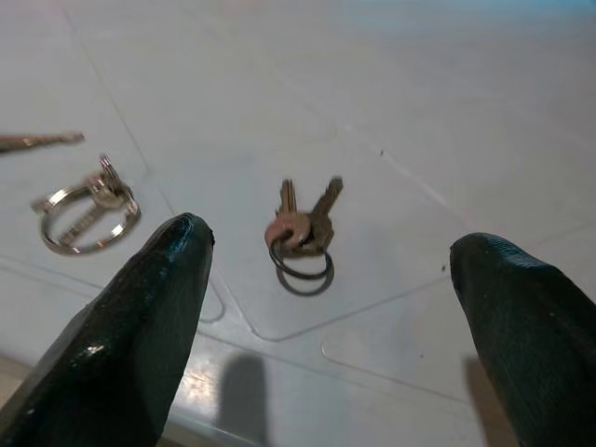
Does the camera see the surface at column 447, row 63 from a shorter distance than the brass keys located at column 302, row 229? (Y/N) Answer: N
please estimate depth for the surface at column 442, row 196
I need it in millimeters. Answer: Close to 191 mm.
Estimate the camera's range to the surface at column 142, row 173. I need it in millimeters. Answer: Around 192 mm.
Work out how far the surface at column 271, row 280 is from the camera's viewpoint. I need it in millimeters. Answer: It's about 149 mm away.
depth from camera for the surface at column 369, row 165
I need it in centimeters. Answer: Roughly 20.6 cm.
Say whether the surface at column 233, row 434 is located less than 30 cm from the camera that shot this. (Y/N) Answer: Y
